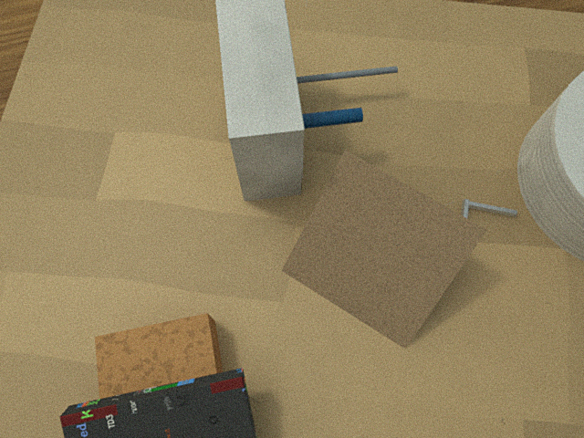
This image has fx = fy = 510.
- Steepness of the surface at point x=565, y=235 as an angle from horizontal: 90 deg
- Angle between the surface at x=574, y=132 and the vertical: 90 deg
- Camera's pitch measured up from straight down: 20 deg
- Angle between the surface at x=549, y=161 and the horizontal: 90 deg
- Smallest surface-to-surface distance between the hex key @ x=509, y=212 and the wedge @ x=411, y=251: 2.1 cm
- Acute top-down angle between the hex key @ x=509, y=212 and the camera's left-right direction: 12 deg
